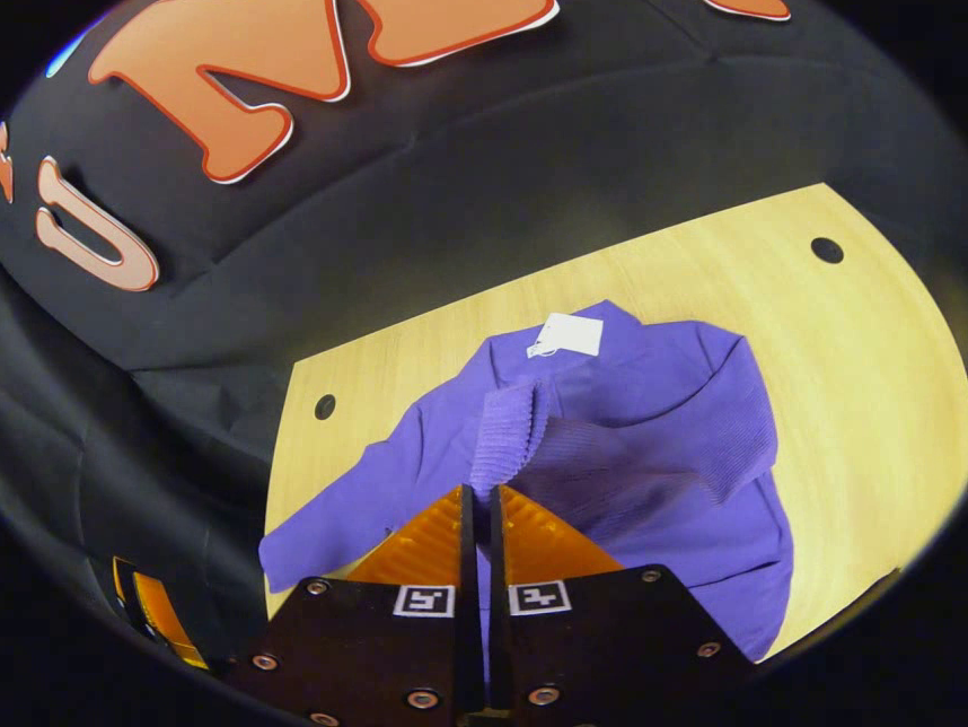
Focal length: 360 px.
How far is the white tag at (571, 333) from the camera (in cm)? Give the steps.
Actual span ≈ 8.1 cm
Edge pixels: (539, 335), (602, 333)
Apparent span = sqrt((602 - 539)^2 + (335 - 333)^2) = 63 px
Distance from the camera = focal length * actual span / apparent span = 360 * 8.1 / 63 = 46.3 cm
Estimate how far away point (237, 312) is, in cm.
48.2
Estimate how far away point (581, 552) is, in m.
0.084
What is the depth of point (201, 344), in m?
0.529
